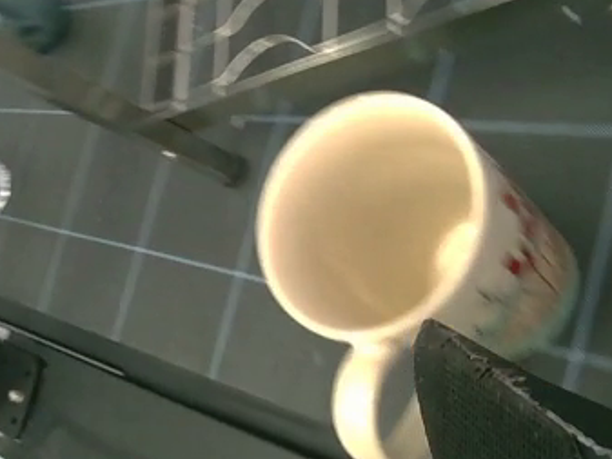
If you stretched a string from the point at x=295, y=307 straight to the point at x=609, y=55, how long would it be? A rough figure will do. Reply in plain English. Around 214 millimeters.
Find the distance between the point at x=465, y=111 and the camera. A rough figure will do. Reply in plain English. Somewhere near 406 millimeters.
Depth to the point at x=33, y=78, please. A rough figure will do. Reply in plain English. It's roughly 353 millimeters from the lens.
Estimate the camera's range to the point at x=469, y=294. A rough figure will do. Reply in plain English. Roughly 247 millimeters.
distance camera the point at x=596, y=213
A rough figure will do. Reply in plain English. 355 millimeters from the camera.
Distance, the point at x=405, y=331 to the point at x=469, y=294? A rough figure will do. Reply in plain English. Best guess: 25 millimeters.
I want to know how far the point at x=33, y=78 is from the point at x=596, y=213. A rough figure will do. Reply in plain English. It comes to 285 millimeters.
